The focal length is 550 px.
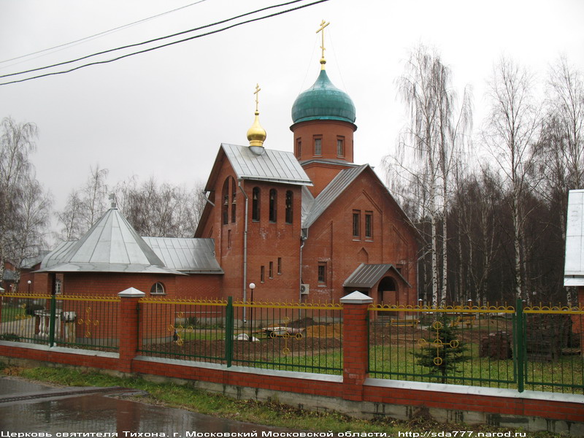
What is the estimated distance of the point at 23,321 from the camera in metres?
11.9

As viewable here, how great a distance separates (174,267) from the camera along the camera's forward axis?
853 inches

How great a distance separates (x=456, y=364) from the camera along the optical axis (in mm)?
9695

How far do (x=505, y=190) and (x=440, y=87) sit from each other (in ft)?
29.8

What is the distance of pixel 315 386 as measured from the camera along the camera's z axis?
708cm

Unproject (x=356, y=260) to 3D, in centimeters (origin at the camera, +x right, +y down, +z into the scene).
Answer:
(275, 179, 2348)

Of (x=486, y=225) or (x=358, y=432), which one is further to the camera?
(x=486, y=225)

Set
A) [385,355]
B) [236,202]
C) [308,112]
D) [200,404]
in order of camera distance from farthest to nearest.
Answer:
[308,112]
[236,202]
[385,355]
[200,404]

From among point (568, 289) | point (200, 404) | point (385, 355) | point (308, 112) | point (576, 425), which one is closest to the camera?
point (576, 425)

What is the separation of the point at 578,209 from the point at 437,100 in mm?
7788

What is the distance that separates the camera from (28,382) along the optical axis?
367 inches

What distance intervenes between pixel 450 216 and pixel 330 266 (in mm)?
11456

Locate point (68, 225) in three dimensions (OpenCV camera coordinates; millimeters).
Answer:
(-15228, 422, 37500)

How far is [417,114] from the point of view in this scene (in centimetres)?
1900

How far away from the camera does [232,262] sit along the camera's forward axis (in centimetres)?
2155

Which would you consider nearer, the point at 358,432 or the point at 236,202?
the point at 358,432

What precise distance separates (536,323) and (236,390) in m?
7.66

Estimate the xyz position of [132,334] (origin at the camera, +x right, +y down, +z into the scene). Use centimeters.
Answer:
(-263, 191, 910)

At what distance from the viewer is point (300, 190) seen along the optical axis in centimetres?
2233

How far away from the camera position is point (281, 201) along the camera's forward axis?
2184 centimetres

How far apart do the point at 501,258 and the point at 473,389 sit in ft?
93.2

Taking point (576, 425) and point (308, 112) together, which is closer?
point (576, 425)

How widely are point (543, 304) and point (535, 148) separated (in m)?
6.50
